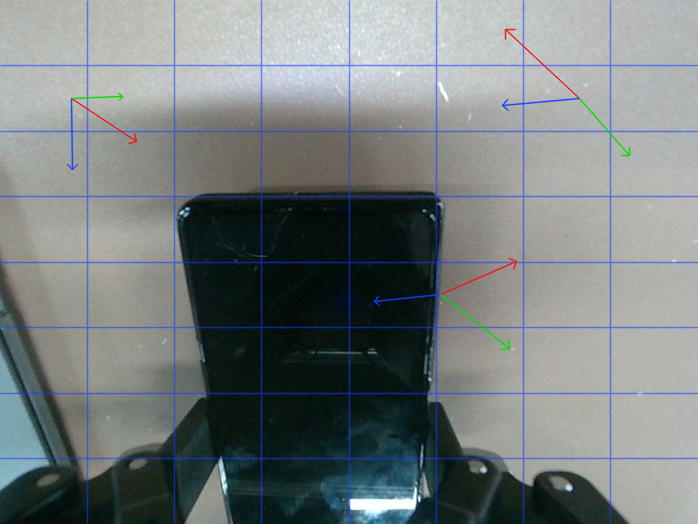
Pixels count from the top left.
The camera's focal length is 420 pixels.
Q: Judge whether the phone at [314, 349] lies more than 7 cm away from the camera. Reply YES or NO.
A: YES
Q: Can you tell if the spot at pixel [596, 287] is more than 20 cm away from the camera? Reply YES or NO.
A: NO
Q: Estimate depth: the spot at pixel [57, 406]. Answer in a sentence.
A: In this image, the depth of the spot at pixel [57, 406] is roughly 15 cm.
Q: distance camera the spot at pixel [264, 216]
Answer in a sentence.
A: The spot at pixel [264, 216] is at a depth of 11 cm.
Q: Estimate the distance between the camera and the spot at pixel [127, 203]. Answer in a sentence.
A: The estimated depth of the spot at pixel [127, 203] from the camera is 13 cm.
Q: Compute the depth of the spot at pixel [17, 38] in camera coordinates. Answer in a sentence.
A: Along the camera's viewing axis, the spot at pixel [17, 38] is 11 cm out.
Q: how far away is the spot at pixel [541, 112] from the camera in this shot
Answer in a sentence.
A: The spot at pixel [541, 112] lies at roughly 12 cm from the camera.
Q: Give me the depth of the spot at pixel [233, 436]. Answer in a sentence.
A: The photo places the spot at pixel [233, 436] at a depth of 14 cm.
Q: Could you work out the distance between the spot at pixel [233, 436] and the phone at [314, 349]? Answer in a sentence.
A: Between the spot at pixel [233, 436] and the phone at [314, 349], the distance is 4 cm.
